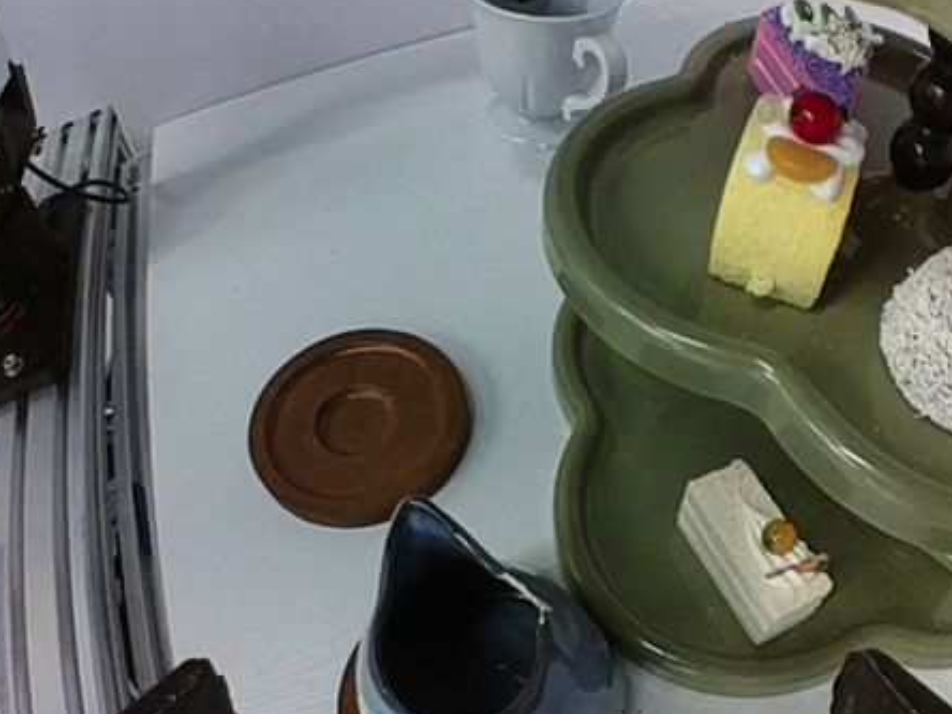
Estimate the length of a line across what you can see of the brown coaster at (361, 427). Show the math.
Real size: about 10.8 cm
Edges: (264, 483), (456, 370)
Size in the image = sqrt((456 - 264)^2 + (483 - 370)^2) = 223 px
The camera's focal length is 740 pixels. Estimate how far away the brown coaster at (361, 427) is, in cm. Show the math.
Depth = focal length * real size / size in the image = 740 * 10.8 / 223 = 35.8 cm
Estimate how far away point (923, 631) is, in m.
0.251
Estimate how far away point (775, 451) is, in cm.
32.3
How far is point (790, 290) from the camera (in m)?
0.200
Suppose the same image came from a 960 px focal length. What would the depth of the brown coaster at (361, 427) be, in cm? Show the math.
Depth = focal length * real size / size in the image = 960 * 10.8 / 223 = 46.5 cm
